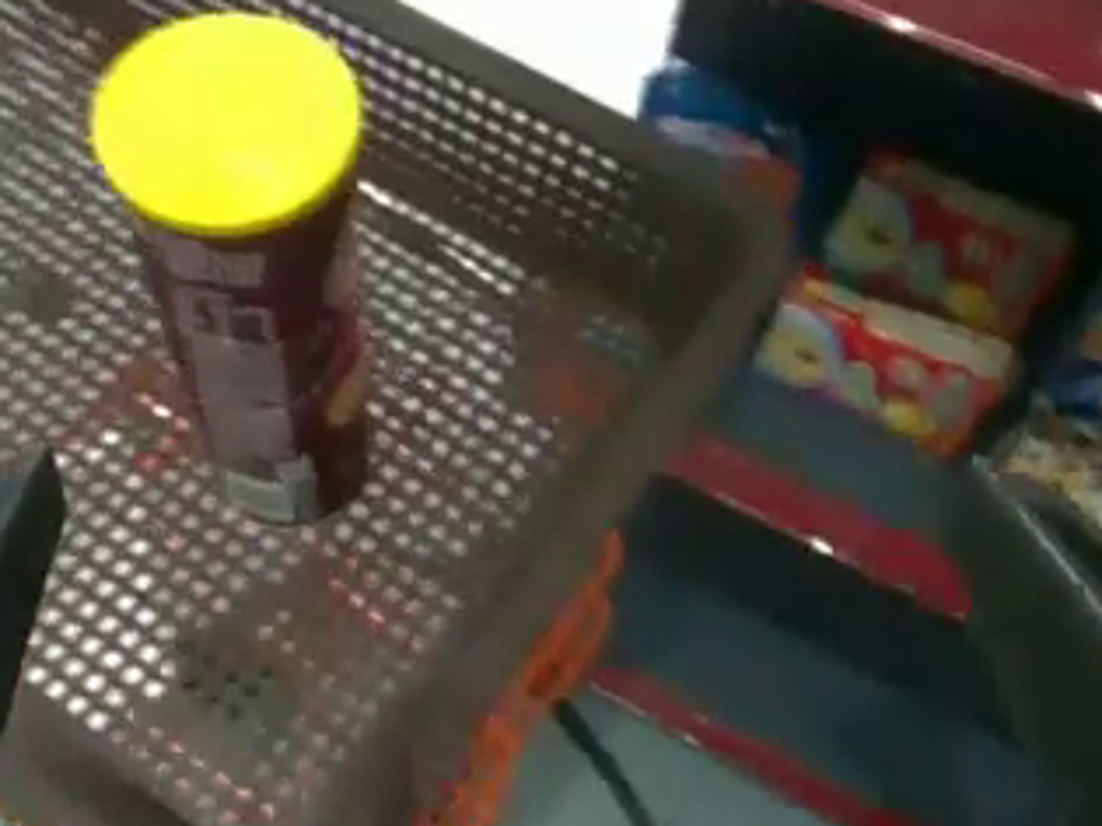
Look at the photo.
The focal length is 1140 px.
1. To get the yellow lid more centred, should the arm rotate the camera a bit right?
No
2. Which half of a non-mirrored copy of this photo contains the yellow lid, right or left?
Left
